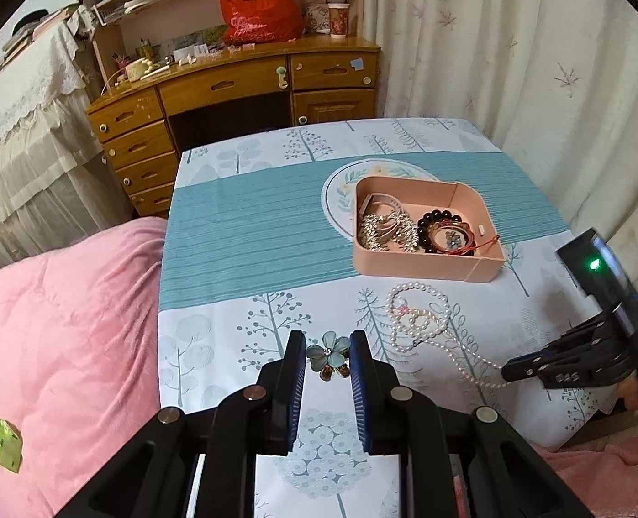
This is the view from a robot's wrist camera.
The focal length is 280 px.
The spot at x=446, y=262 is how far from the camera?
Answer: Roughly 283 mm.
Depth estimate for the spot at x=247, y=230, please.
Answer: It's about 363 mm away.
Which is nearer in depth, the spot at x=479, y=309 or the spot at x=106, y=204?
Answer: The spot at x=479, y=309 sits closer.
